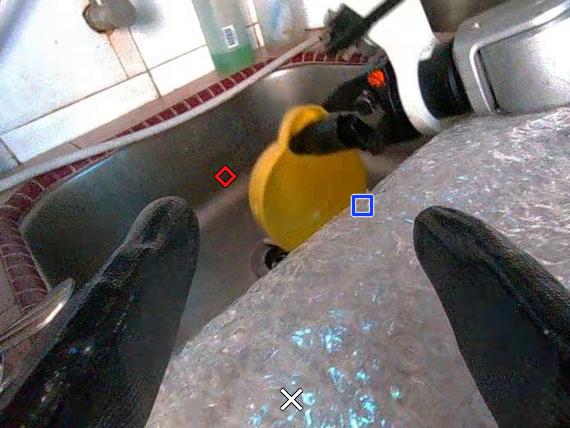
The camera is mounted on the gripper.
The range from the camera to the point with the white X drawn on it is 9.7 centimetres.
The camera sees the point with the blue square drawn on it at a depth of 14.9 centimetres.
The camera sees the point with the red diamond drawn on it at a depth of 50.8 centimetres.
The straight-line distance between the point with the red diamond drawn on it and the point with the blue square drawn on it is 38.1 centimetres.
